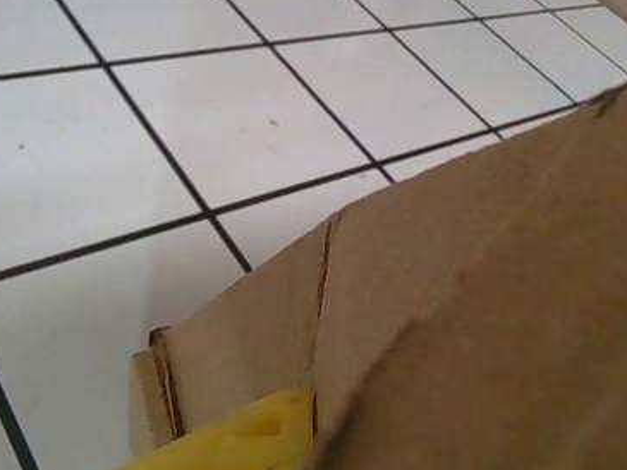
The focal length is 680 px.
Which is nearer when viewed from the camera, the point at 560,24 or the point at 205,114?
the point at 205,114

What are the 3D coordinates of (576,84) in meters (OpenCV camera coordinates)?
(0.188, -0.108, 0.481)

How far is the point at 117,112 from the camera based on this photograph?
30.0 centimetres

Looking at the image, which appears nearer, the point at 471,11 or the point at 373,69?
the point at 373,69

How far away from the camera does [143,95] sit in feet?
1.03

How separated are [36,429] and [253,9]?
279 mm

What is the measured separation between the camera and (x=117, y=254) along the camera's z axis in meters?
0.25

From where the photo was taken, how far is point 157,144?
29.5cm

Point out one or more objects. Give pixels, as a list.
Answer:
- brown box [579,354]

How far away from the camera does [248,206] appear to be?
0.29 meters

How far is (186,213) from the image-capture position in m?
0.28

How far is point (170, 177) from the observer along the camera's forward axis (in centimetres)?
28.6

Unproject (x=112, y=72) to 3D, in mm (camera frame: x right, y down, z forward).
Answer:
(-95, -77, 316)

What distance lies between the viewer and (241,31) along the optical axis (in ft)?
1.24

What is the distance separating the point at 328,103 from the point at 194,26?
0.09 metres

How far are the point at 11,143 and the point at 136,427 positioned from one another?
0.425 feet

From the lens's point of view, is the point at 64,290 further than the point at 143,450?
Yes

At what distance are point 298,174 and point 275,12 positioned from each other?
0.14m
